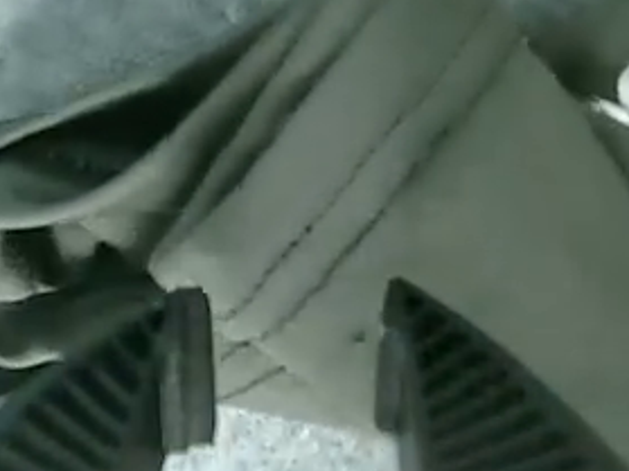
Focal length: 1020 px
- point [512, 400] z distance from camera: 107 mm
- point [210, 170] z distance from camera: 137 mm
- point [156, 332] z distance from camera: 121 mm
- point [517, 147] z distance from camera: 147 mm
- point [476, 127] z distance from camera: 143 mm
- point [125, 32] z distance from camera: 177 mm
